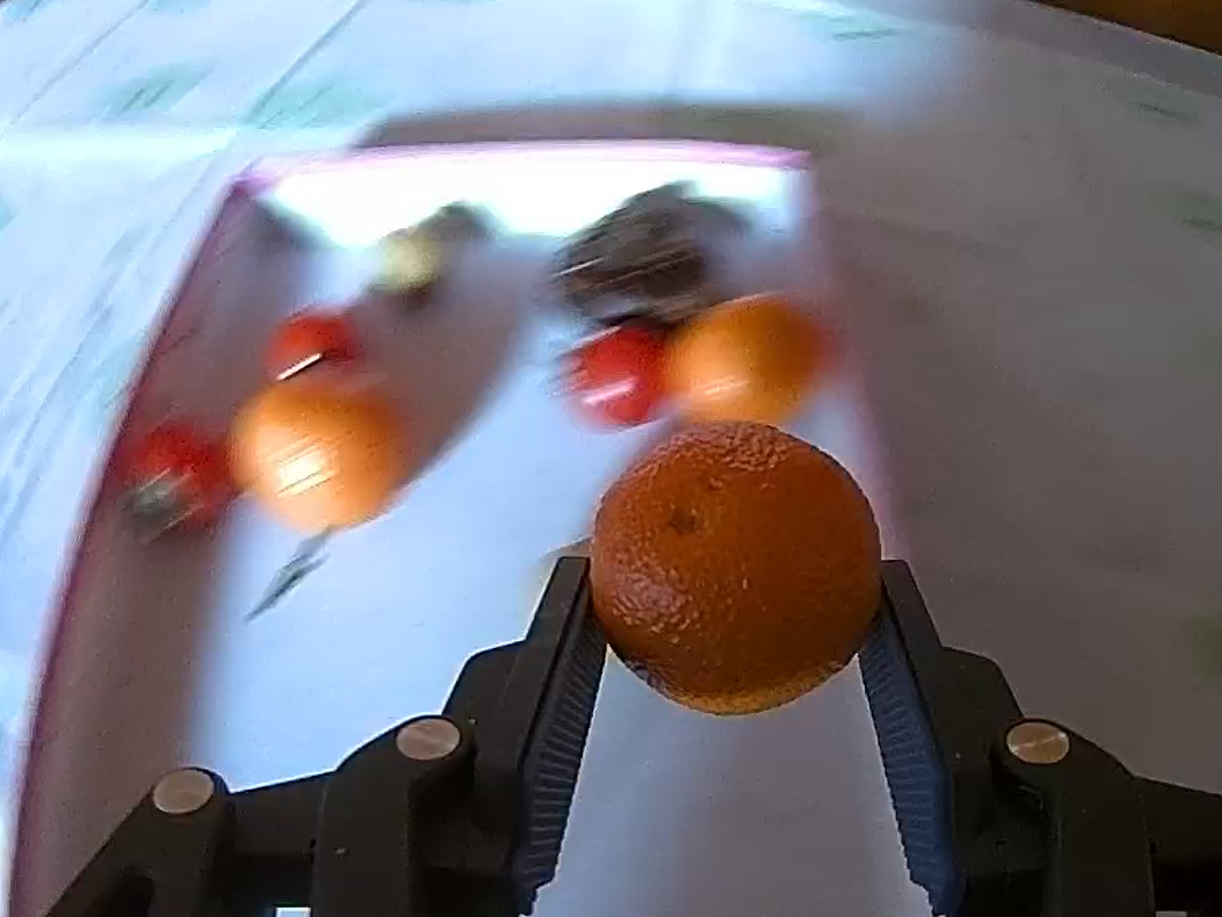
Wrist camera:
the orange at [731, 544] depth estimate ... 10 cm
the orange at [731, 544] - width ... 4 cm
